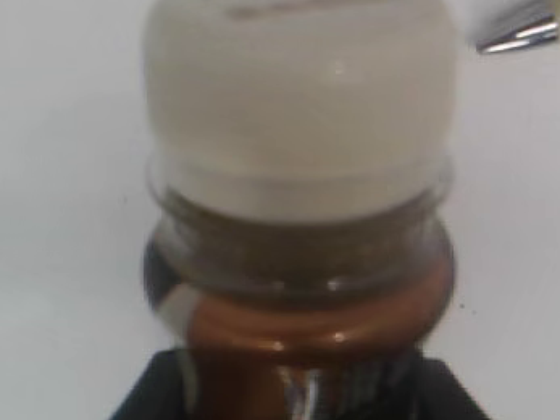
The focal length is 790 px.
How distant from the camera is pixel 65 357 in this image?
0.21m

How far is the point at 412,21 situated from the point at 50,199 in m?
0.09

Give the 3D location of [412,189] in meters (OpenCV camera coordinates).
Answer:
(0.031, -0.005, 0.186)

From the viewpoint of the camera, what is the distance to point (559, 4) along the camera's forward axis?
0.17 meters

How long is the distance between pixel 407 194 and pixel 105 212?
7.2cm

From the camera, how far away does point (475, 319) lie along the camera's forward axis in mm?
203

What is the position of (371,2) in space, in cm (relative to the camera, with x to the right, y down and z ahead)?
(2.0, -4.5, 17.3)

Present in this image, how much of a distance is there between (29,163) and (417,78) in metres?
0.09

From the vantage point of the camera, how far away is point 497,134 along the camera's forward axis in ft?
0.61

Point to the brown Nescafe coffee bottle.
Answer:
(300, 233)

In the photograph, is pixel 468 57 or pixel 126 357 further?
pixel 126 357

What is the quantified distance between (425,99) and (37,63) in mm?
87

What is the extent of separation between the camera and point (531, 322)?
0.667 ft

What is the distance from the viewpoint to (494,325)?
0.20 m

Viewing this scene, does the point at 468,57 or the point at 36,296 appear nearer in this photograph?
the point at 468,57

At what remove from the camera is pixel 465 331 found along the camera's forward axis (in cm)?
20.4

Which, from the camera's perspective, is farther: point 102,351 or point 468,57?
point 102,351

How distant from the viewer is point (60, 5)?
0.17 metres
